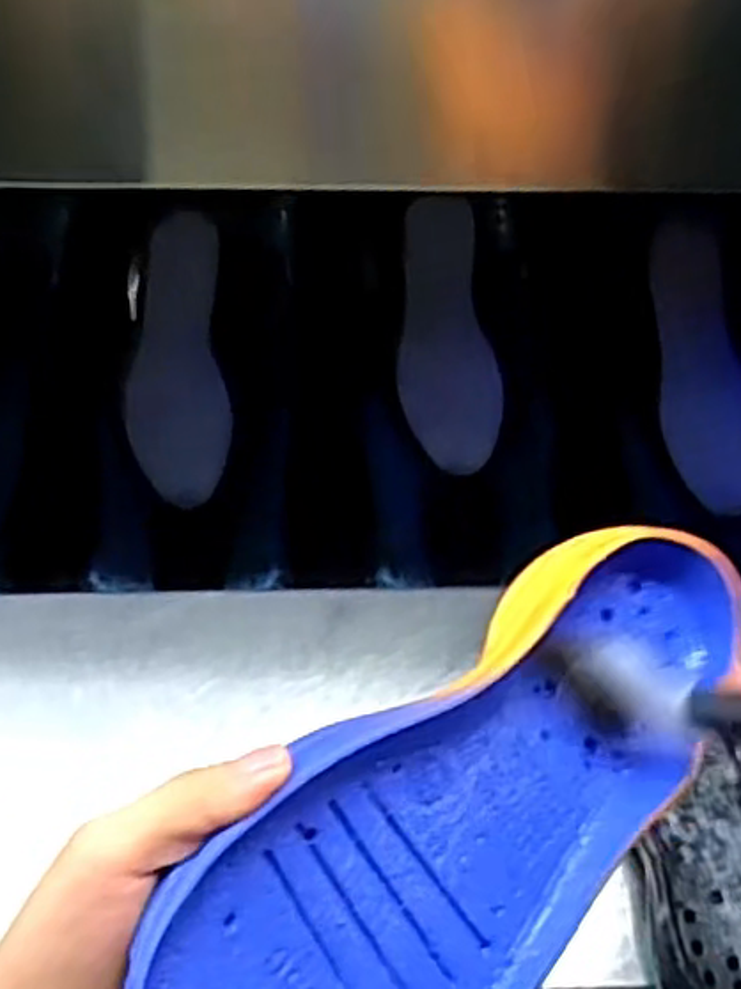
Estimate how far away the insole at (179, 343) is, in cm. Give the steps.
Opposite edges: (164, 218), (186, 509)
True size ≈ 20.5 cm
Apparent size = sqrt((186 - 164)^2 + (509 - 218)^2) = 292 px
Focal length ≈ 1100 px
Distance from the camera = focal length * true size / apparent size = 1100 * 20.5 / 292 = 77.2 cm
